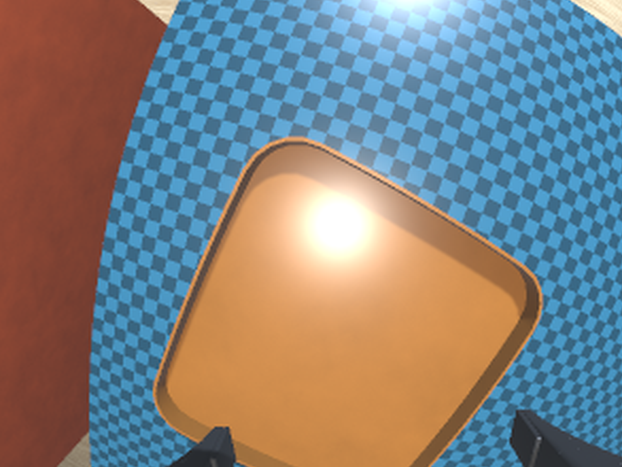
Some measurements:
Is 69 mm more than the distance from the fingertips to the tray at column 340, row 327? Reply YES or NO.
NO
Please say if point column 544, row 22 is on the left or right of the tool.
right
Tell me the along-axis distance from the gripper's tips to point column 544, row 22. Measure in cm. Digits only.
14.6
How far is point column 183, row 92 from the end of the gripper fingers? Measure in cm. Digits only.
24.8
